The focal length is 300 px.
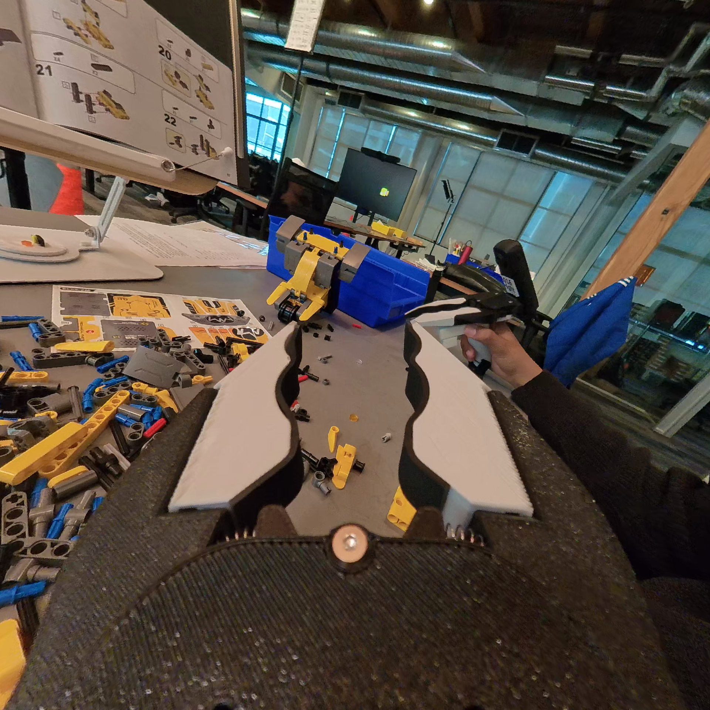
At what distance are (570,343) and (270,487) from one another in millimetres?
2012

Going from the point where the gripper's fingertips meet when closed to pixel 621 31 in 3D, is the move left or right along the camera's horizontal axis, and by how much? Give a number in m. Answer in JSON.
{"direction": "right", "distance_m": 2.553}

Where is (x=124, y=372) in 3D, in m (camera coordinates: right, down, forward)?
(-0.172, 0.013, 0.223)

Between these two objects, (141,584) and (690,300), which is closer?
(141,584)

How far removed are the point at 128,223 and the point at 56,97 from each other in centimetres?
34.0

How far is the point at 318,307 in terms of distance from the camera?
0.413 meters

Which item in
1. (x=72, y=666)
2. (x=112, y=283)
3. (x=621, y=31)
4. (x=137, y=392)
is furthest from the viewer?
(x=621, y=31)

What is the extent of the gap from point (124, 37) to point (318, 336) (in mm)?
340

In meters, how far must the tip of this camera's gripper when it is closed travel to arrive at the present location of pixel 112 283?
0.354

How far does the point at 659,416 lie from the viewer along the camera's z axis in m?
3.444

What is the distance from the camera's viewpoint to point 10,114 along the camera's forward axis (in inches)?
8.81

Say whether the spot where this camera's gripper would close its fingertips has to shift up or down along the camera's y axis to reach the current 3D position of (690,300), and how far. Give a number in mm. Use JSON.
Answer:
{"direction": "up", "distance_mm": 779}

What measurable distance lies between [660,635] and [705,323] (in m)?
6.120

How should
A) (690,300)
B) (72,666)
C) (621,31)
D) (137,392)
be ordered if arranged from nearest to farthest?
(72,666)
(137,392)
(621,31)
(690,300)

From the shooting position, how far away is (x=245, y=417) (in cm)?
8.2

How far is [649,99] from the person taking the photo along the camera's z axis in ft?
9.577

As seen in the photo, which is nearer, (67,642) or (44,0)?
(67,642)

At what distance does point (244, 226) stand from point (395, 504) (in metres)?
2.367

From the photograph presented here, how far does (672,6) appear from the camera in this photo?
96.01 inches

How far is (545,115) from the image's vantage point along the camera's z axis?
3.942m

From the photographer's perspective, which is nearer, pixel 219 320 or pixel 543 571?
pixel 543 571

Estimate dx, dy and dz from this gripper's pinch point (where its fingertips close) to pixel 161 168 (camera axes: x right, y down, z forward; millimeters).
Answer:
(-200, -178, 155)

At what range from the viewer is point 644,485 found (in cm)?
34.4

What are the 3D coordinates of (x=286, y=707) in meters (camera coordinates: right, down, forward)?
(-0.008, 0.043, 0.037)

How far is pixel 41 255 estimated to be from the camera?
1.075 feet

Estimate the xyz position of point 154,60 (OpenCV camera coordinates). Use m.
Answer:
(-0.196, -0.289, 0.292)

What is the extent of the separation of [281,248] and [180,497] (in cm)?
40.7
